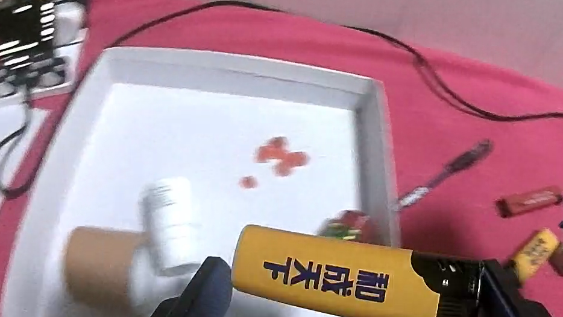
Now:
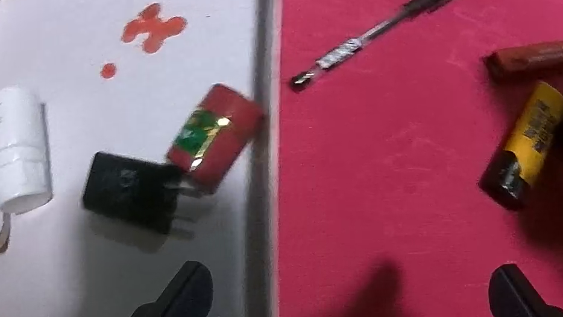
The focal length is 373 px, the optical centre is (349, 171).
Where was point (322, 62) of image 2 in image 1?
[403, 201]
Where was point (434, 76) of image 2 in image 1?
[467, 214]
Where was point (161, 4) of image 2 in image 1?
[286, 138]
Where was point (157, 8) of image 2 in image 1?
[282, 140]
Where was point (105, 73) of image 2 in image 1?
[245, 184]
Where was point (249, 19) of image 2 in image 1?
[351, 164]
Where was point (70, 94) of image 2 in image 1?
[213, 193]
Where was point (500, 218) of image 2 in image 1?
hidden
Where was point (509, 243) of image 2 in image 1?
out of view
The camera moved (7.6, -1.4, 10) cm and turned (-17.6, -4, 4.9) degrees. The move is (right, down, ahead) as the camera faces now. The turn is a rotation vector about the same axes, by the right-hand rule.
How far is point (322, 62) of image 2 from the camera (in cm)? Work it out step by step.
In image 1: (403, 201)
Lens distortion: small
With the camera's turn undone = (403, 201) rotated by (17.6, 4, -4.9) degrees = (429, 78)
Shift in x = 429 - 322 = 107 px
Pixels from centre = 429 - 349 = 80 px
Depth = (focal length · move right - pixels from centre · move ahead) / shift = (373 · 7.6 - 80 · 10) / 107 = (2834.8 - 800) / 107 = 2034.8 / 107 = 19.0 cm
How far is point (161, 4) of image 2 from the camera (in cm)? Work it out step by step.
In image 1: (286, 138)
Lens distortion: too large to triangulate
Depth ≈ 19.0 cm
